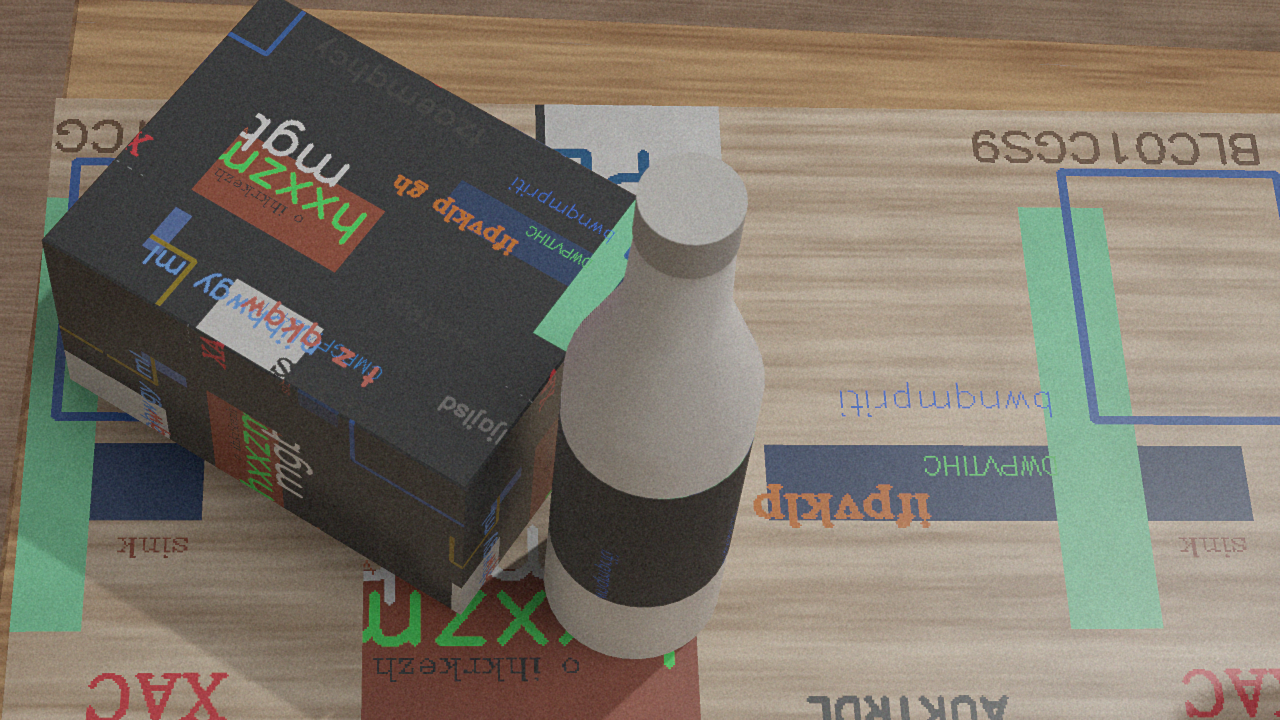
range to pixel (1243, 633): 94.4 cm.
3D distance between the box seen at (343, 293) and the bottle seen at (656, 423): 13.8 cm.
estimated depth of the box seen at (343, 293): 88.1 cm.
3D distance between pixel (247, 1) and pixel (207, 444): 116.7 cm.
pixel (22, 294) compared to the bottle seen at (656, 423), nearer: The bottle seen at (656, 423).
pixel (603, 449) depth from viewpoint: 80.9 cm.
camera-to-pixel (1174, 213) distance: 103.1 cm.
